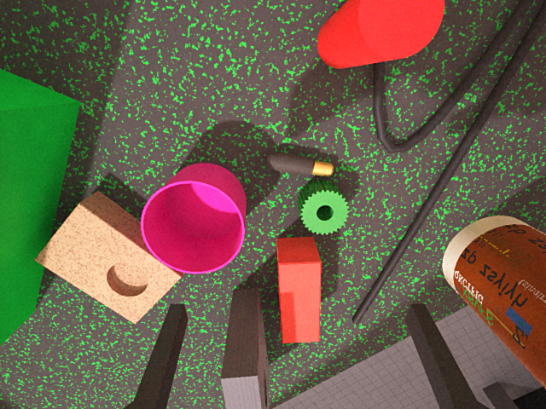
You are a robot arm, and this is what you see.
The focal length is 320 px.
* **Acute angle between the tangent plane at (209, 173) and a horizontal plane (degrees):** 88
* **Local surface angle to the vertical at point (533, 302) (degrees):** 0
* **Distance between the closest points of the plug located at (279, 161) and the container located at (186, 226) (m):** 0.022
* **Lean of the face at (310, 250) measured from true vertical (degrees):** 0
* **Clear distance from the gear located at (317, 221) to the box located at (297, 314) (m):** 0.012
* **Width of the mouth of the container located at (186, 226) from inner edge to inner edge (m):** 0.054
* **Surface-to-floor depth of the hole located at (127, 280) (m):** 0.007
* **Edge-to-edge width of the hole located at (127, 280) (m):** 0.027
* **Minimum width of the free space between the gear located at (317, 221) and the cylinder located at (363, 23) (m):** 0.069
